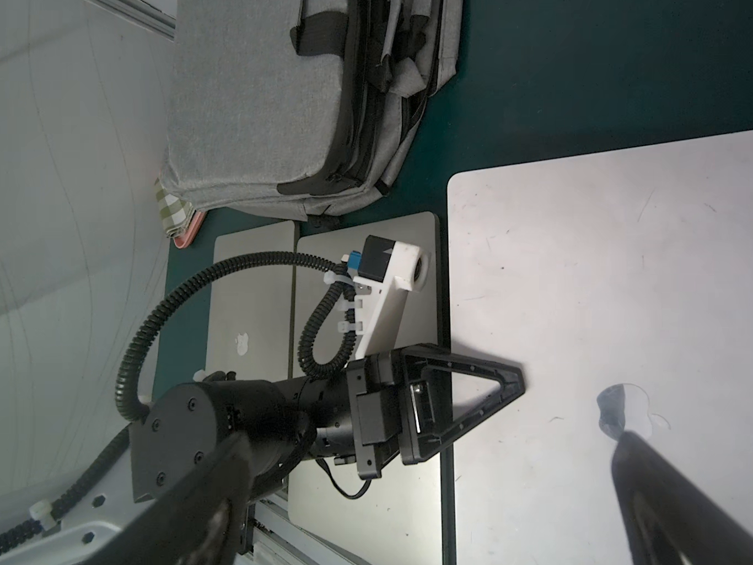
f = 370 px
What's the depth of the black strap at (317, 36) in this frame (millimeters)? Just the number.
350
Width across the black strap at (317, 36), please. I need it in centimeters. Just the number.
4.0
